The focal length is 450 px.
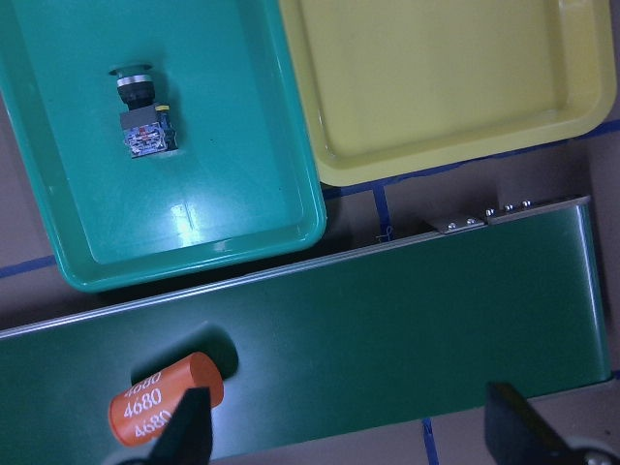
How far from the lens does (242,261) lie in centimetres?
39.9

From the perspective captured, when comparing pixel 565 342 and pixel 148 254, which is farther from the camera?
pixel 148 254

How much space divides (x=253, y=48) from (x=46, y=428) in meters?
0.377

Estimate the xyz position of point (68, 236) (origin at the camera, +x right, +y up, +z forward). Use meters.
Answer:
(-0.225, -0.004, 0.416)

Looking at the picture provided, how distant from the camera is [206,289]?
368 mm

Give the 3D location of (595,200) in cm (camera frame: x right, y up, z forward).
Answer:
(25.7, 3.0, 40.7)

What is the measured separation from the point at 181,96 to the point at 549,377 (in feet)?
1.281

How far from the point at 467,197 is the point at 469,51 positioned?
125mm

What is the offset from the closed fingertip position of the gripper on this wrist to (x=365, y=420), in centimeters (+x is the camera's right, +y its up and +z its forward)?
(3.3, -10.1, 21.8)

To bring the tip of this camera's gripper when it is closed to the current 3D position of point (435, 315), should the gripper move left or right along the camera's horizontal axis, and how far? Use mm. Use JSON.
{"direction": "right", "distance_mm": 87}

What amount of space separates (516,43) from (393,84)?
0.108m

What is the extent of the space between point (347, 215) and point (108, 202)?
0.729ft

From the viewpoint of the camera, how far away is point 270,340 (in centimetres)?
37.0

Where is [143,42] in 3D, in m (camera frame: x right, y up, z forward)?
(-0.146, 0.166, 0.391)

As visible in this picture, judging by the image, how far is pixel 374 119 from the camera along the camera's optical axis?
0.399 meters

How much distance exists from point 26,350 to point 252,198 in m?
0.230

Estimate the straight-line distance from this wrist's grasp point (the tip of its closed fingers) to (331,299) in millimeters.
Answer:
201

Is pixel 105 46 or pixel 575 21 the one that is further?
pixel 105 46

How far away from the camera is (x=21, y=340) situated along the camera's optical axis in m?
0.378

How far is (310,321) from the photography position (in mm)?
365

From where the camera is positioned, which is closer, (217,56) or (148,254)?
(217,56)

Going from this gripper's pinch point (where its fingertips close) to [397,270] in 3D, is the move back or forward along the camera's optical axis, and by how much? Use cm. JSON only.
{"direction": "forward", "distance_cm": 19.4}

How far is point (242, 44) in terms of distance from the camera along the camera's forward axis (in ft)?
1.273

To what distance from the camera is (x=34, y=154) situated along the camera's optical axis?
399 mm

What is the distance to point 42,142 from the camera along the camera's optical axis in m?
0.404
